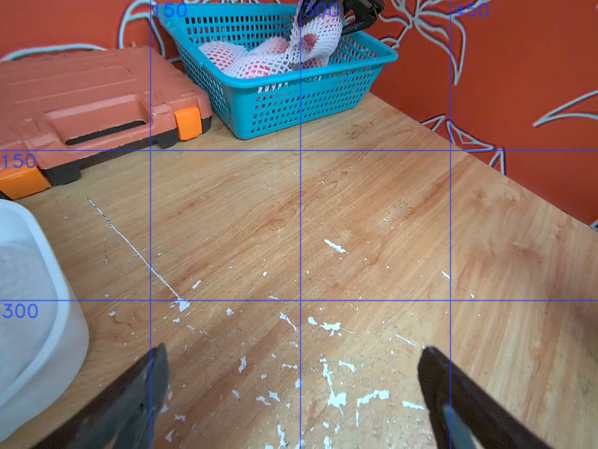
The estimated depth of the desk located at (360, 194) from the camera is 36.9 centimetres.
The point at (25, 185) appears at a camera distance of 25.3 centimetres.
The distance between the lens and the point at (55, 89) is 29.6 centimetres.
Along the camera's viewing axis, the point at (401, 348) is 24.8 centimetres out.
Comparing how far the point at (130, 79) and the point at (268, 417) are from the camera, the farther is the point at (130, 79).
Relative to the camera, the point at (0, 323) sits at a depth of 13.0 centimetres.
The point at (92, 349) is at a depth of 20.2 centimetres.
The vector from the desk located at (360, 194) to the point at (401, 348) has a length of 19.6 centimetres.
